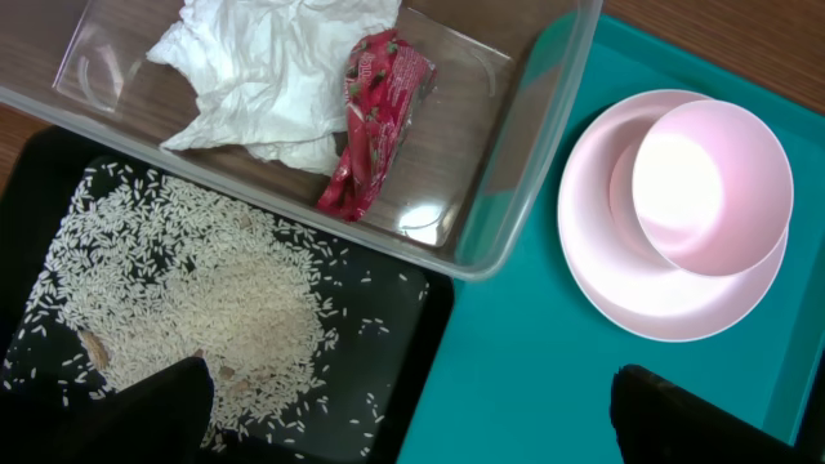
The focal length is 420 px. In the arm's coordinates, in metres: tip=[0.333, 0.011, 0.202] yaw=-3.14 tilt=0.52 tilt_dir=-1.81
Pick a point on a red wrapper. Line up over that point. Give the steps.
Red wrapper: pixel (391, 75)
Where the gripper would land: (372, 292)
Offset right in the image ≈ 0.007 m
Offset up in the image ≈ 0.140 m
Image right, in the arm's axes = (cos(yaw), sin(yaw)) = (cos(-3.14), sin(-3.14)) = (-1.000, -0.002)
Image up, in the arm's axes = (-sin(yaw), cos(yaw)) = (0.002, -1.000)
Move = offset right * image right + offset up * image up = 0.007 * (-1.000, -0.002) + 0.140 * (0.002, -1.000) = (-0.007, -0.140) m
Target = tip + move = (0.333, 0.011) + (-0.007, -0.140) = (0.326, -0.129) m
Length of the move = sqrt((-0.007)^2 + (-0.140)^2) = 0.140 m
Lined up before the move (within 0.02 m)? 0.140 >= 0.02, so no
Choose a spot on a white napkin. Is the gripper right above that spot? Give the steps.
White napkin: pixel (259, 50)
Where the gripper would land: (372, 292)
Offset right in the image ≈ -0.075 m
Offset up in the image ≈ 0.153 m
Image right, in the arm's axes = (cos(yaw), sin(yaw)) = (cos(-3.14), sin(-3.14)) = (-1.000, -0.002)
Image up, in the arm's axes = (-sin(yaw), cos(yaw)) = (0.002, -1.000)
Move = offset right * image right + offset up * image up = -0.075 * (-1.000, -0.002) + 0.153 * (0.002, -1.000) = (0.075, -0.153) m
Target = tip + move = (0.333, 0.011) + (0.075, -0.153) = (0.408, -0.142) m
Length of the move = sqrt(0.075^2 + (-0.153)^2) = 0.170 m
Lined up (within 0.02 m)? 0.170 >= 0.02, so no
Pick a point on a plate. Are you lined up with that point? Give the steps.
Plate: pixel (672, 304)
Where the gripper would land: (372, 292)
Offset right in the image ≈ 0.231 m
Offset up in the image ≈ -0.009 m
Image right, in the arm's axes = (cos(yaw), sin(yaw)) = (cos(-3.14), sin(-3.14)) = (-1.000, -0.002)
Image up, in the arm's axes = (-sin(yaw), cos(yaw)) = (0.002, -1.000)
Move = offset right * image right + offset up * image up = 0.231 * (-1.000, -0.002) + (-0.009) * (0.002, -1.000) = (-0.231, 0.009) m
Target = tip + move = (0.333, 0.011) + (-0.231, 0.009) = (0.102, 0.020) m
Length of the move = sqrt((-0.231)^2 + 0.009^2) = 0.231 m
Lined up (within 0.02 m)? 0.231 >= 0.02, so no
